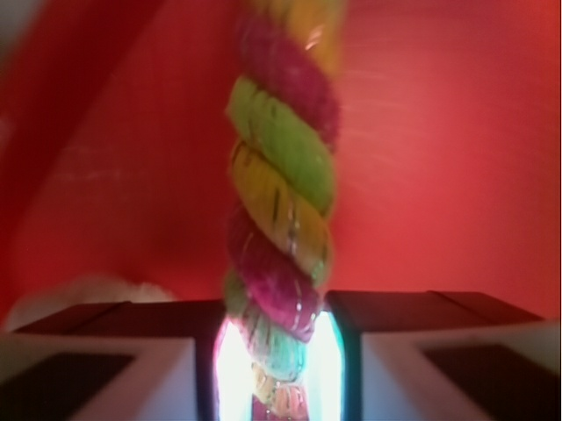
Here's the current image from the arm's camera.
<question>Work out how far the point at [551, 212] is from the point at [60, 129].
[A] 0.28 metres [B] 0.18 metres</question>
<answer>B</answer>
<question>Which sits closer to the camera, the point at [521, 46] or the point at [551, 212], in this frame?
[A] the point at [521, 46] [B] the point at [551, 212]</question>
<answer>A</answer>
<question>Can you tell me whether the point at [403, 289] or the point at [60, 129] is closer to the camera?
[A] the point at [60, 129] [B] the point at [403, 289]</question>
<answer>A</answer>
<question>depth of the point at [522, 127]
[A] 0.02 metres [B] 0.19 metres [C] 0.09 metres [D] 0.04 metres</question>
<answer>C</answer>
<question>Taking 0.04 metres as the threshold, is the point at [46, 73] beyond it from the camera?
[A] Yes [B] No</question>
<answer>A</answer>
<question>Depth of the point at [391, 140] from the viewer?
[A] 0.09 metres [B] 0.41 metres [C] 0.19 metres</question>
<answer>A</answer>
